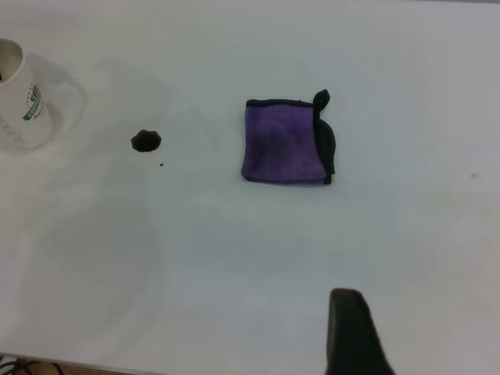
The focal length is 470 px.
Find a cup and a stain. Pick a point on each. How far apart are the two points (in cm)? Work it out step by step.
Cup: pixel (25, 116), depth ≈ 57.1 cm
Stain: pixel (146, 141), depth ≈ 61.0 cm
Offset across the image ≈ 13.7 cm
Depth offset = 61.0 − 57.1 = 3.9 cm
Total distance = √(offset across the image² + depth offset²) = √(13.7² + 3.9²) = 14.2 cm
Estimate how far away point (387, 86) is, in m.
0.621
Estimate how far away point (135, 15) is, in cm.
73.2
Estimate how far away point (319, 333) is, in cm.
46.9
